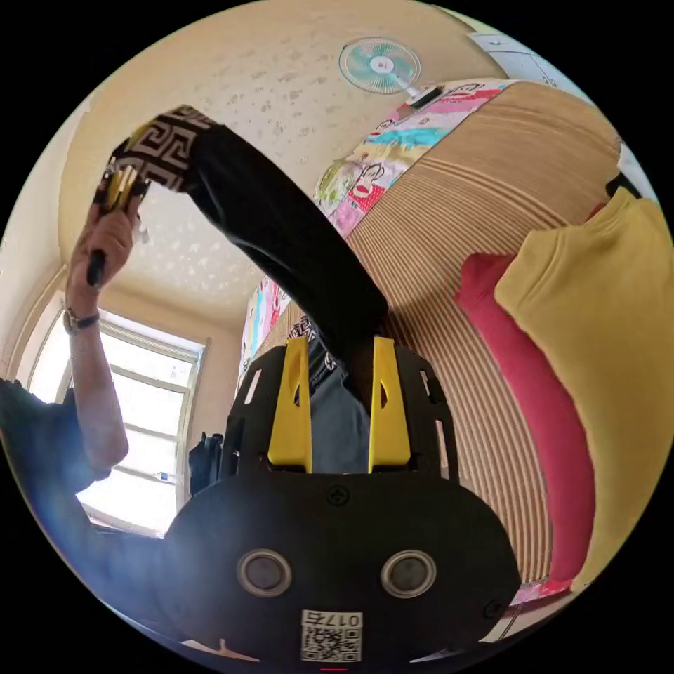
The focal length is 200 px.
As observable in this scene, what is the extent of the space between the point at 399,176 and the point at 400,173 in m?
0.01

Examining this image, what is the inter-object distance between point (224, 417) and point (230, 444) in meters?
1.77

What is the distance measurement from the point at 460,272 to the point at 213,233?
5.268 feet

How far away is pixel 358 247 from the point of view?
519mm

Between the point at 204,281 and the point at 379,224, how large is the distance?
64.81 inches

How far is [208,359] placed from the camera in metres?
1.60

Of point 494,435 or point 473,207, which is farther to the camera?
point 473,207

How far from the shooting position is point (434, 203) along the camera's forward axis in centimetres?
32.7

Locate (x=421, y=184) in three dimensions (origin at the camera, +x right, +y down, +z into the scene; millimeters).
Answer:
(209, -400, 371)

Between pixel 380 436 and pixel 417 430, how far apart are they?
0.01 metres

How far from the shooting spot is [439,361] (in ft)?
0.82

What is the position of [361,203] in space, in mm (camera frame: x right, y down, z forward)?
(88, -517, 615)

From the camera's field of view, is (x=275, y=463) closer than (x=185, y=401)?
Yes

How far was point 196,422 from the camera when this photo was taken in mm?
1280

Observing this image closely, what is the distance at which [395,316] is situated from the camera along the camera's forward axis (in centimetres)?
34.4

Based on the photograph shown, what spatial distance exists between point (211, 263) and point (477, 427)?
1.83 meters

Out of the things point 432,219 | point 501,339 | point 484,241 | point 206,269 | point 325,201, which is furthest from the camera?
point 206,269

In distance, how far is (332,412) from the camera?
36.6cm

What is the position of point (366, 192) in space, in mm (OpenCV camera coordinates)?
(106, -568, 610)

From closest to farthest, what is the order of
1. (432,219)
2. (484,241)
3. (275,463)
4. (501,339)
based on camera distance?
(275,463) < (501,339) < (484,241) < (432,219)

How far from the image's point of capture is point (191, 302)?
160.1cm

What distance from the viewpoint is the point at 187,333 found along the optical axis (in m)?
1.59

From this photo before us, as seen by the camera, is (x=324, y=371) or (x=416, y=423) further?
(x=324, y=371)
